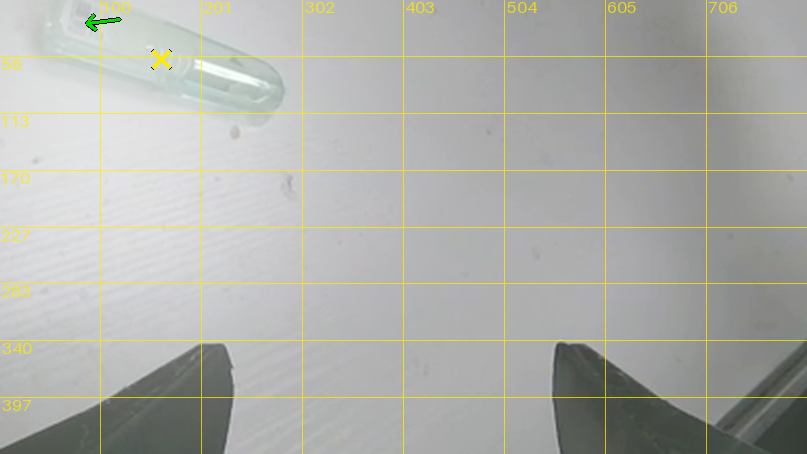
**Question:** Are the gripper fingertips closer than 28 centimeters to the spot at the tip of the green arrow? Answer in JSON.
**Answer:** {"answer": true}

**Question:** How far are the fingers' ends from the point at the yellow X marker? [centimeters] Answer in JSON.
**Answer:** {"answer_cm": 17.4}

